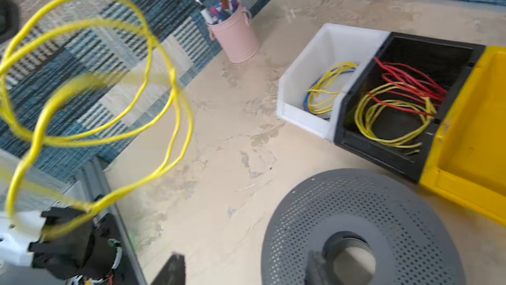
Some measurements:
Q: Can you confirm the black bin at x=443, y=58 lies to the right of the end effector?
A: Yes.
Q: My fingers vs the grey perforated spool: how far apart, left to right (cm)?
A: Right: 12.3cm.
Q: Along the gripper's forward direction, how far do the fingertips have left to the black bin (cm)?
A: Roughly 31.2cm.
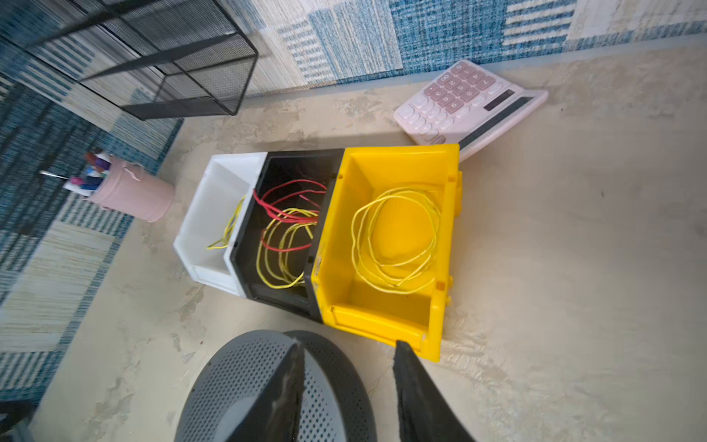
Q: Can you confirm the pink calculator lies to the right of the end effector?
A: Yes.
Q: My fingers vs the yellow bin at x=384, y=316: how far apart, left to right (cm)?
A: Right: 3.6cm.
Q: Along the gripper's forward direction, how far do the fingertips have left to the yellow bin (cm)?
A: Roughly 11.3cm.
